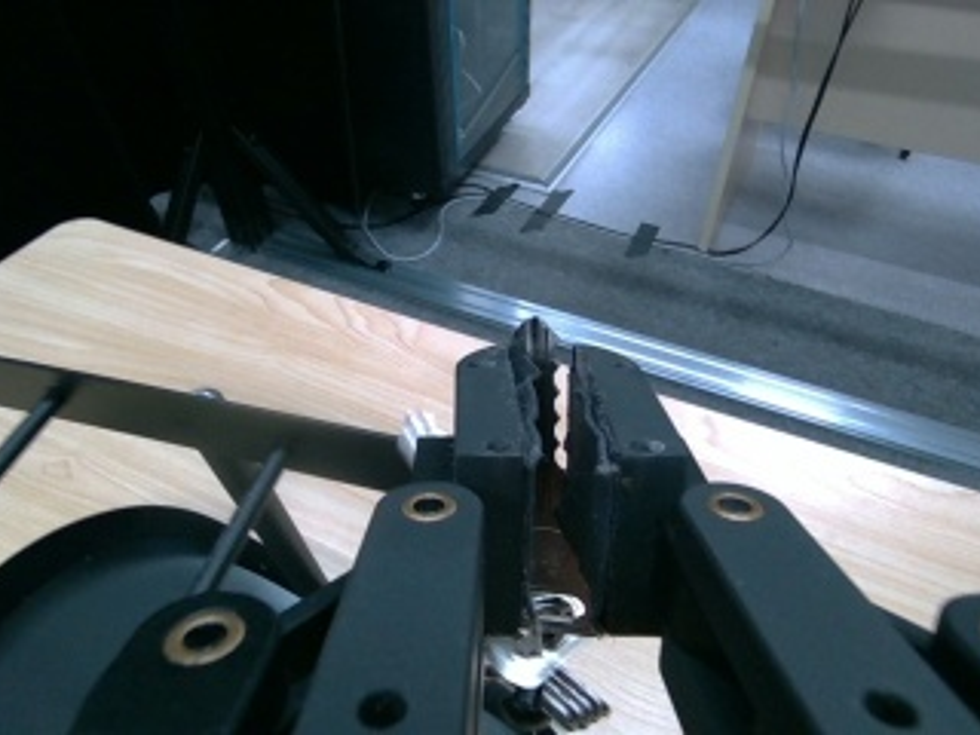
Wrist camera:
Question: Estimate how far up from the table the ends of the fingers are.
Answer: 21.9 centimetres

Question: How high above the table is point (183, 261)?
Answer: 0.0 centimetres

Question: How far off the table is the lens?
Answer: 30.5 centimetres

